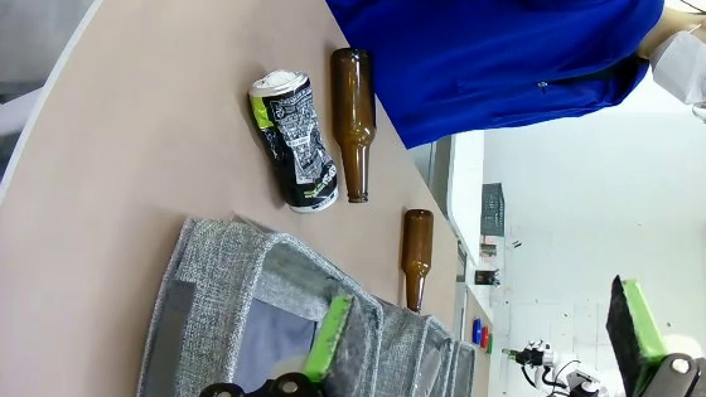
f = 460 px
How wide is the brown bottle at (x=351, y=88), so I know how far to open the claw, in inches? Leave out the unit.
Answer:
2.0
How wide must the gripper open to fit around the dark can at (x=281, y=97), in inches? Leave out the unit.
Answer:
2.1
Please compute the straight-line distance between the brown bottle at (x=351, y=88) and the dark can at (x=281, y=97). In inches, please. Leave out the unit.
Answer:
6.8
Tell me the distance between the camera and the dark can at (x=281, y=97). In inches, please. Leave out the unit.
Answer:
15.0
From the camera, how far is the brown bottle at (x=351, y=88), in inches? Leave out the unit.
Answer:
21.5
